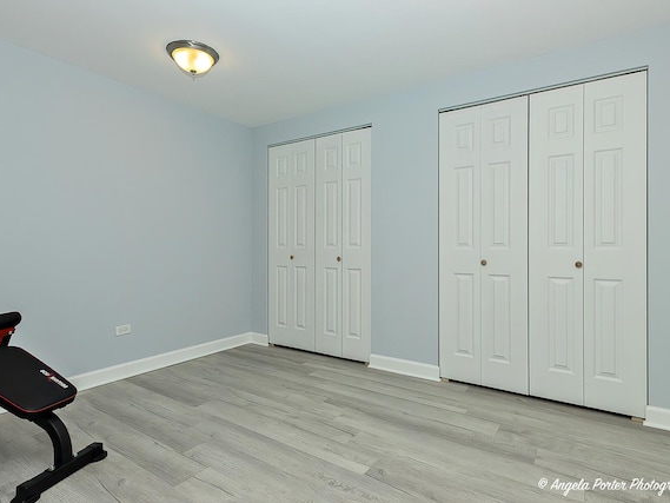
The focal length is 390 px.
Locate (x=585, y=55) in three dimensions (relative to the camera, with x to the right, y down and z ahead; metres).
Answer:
(1.82, -1.42, 2.84)

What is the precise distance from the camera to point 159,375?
363 cm

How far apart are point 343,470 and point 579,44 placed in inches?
129

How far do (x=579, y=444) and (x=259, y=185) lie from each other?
3945mm

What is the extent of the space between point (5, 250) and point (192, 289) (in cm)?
166

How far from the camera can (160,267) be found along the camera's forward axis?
3.87 metres

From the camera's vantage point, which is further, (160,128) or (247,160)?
(247,160)

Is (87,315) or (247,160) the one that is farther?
(247,160)

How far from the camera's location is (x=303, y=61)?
123 inches

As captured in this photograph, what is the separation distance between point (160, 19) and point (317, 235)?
2.41 meters

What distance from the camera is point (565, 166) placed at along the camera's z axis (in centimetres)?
292

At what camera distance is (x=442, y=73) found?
3.33 metres

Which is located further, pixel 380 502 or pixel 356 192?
pixel 356 192

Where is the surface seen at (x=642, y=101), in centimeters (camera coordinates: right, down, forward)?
(209, -102, 266)

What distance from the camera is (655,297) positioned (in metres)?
2.63

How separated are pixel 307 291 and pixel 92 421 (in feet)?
7.58

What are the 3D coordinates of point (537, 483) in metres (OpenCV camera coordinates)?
(1.02, 1.17, 1.97)

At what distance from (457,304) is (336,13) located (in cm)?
242

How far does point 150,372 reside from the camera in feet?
12.1

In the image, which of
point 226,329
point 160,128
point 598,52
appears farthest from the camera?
point 226,329

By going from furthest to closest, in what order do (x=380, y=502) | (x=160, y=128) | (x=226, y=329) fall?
1. (x=226, y=329)
2. (x=160, y=128)
3. (x=380, y=502)

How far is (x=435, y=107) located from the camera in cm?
349

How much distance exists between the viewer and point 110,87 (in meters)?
3.42
